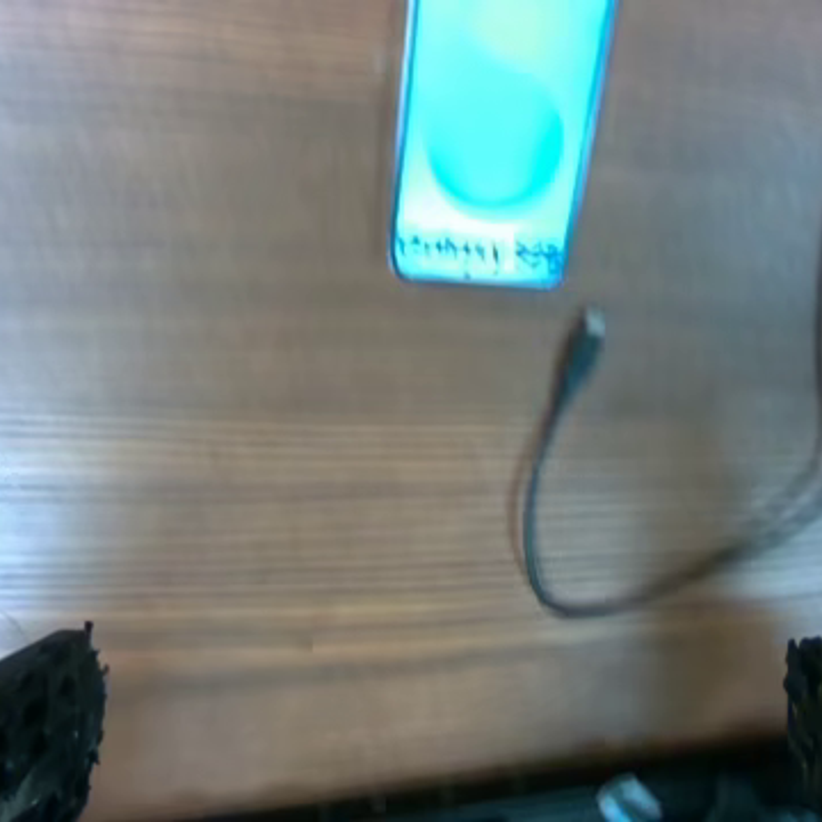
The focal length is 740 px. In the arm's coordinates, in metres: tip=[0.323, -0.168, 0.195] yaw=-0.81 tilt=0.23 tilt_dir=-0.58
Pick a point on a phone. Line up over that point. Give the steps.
Phone: pixel (508, 55)
Where the gripper would land: (339, 289)
Offset right in the picture ≈ 0.061 m
Offset up in the picture ≈ 0.081 m
Picture right, in the arm's axes = (cos(yaw), sin(yaw)) = (cos(-0.81), sin(-0.81)) = (0.689, -0.724)
Picture up, in the arm's axes = (-sin(yaw), cos(yaw)) = (0.724, 0.689)
Move = offset right × picture right + offset up × picture up = 0.061 × (0.689, -0.724) + 0.081 × (0.724, 0.689) = (0.101, 0.012) m
Goal = tip + move = (0.323, -0.168) + (0.101, 0.012) = (0.424, -0.156) m
Length of the move = √(0.101² + 0.012²) = 0.102 m
Lined up already (within 0.02 m)? 0.102 ≥ 0.02, so no
